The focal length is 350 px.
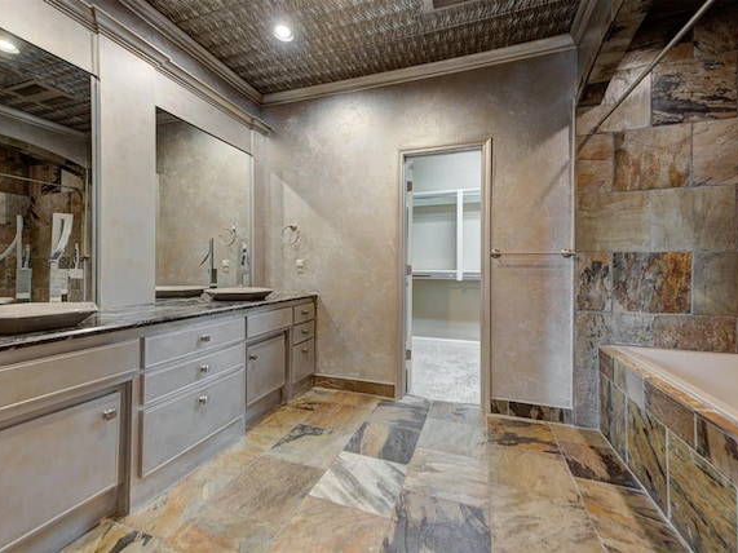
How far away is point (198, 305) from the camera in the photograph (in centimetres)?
210

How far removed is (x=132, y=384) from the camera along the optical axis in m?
1.50

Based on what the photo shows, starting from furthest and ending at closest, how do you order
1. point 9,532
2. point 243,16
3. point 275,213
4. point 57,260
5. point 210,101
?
point 275,213 → point 210,101 → point 243,16 → point 57,260 → point 9,532

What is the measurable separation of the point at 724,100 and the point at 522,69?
119 cm

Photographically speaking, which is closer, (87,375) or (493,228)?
(87,375)

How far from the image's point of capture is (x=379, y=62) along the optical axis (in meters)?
2.72

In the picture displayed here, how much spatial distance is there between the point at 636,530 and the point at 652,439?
401 mm

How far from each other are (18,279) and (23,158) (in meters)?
0.58

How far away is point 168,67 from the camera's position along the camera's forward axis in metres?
2.29

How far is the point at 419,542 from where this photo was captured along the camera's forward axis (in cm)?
138

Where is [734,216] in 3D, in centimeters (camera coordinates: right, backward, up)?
(220, -216, 36)

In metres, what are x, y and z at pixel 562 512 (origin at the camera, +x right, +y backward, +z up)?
(0.86, -1.57, -1.04)

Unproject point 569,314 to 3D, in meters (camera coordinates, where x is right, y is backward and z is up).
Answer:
(1.39, -2.47, -0.27)

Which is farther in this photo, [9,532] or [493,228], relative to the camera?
[493,228]

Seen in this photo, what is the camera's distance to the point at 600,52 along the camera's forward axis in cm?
194

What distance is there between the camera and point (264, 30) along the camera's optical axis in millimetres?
2368

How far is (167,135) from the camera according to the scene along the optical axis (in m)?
2.30

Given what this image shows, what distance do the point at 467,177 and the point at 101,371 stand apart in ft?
14.4

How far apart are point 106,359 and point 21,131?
1223 millimetres

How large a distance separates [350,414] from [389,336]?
0.68m

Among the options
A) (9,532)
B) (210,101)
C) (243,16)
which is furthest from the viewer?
(210,101)

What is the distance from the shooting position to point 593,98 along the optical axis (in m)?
2.34
